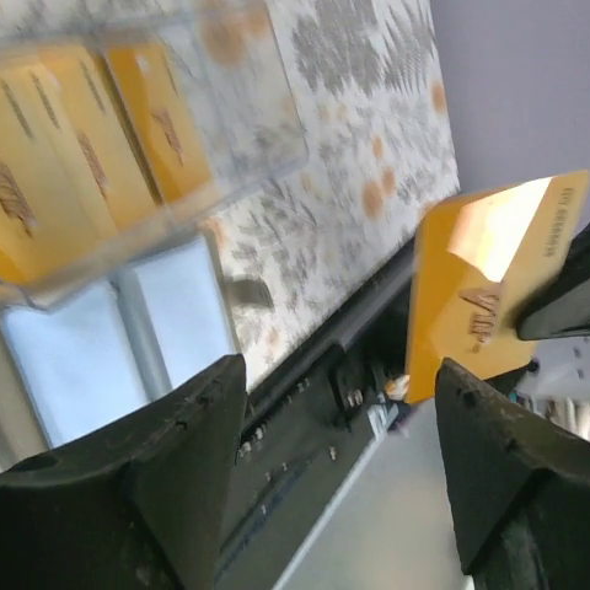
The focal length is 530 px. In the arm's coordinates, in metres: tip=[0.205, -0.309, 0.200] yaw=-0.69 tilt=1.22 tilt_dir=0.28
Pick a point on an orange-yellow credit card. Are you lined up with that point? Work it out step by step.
Orange-yellow credit card: at (495, 234)
Spot straight below the gripper: (35, 343)
Offset right in the picture ≈ 0.035 m
Offset up in the picture ≈ 0.039 m
Picture right, in the arm's axes = (cos(yaw), sin(yaw)) = (cos(-0.69), sin(-0.69)) = (0.771, -0.637)
Picture up, in the arm's axes = (-sin(yaw), cos(yaw)) = (0.637, 0.771)
Move = offset right · picture right + offset up · picture up = 0.035 · (0.771, -0.637) + 0.039 · (0.637, 0.771) = (0.052, 0.008) m
Goal = tip + move = (0.205, -0.309) + (0.052, 0.008) = (0.257, -0.301) m
Distance to move = √(0.052² + 0.008²) = 0.053 m
Lined up (within 0.02 m)? 0.053 ≥ 0.02, so no
